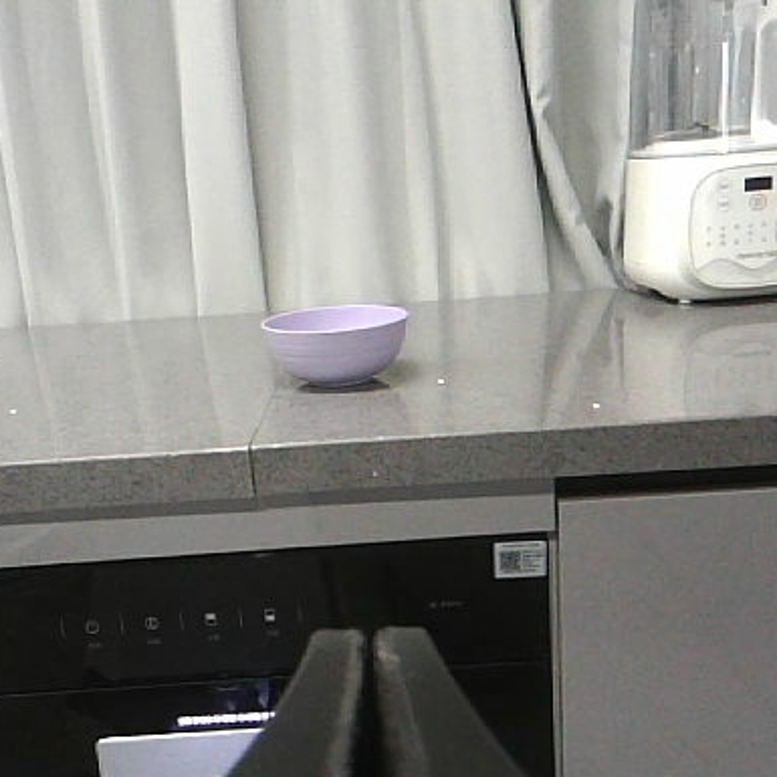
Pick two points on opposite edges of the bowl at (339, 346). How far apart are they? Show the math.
True size ≈ 11.5 cm
Edge pixels: (269, 346), (400, 346)
Apparent size = 400 - 269 = 131 px
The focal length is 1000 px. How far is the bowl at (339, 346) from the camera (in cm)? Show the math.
Distance = focal length · true size / apparent size = 1000 · 11.5 / 131 = 87.8 cm
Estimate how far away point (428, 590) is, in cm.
79.4
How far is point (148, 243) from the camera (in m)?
1.341
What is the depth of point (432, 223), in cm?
133.4
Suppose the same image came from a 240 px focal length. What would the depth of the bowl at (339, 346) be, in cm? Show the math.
Distance = focal length · true size / apparent size = 240 · 11.5 / 131 = 21.1 cm
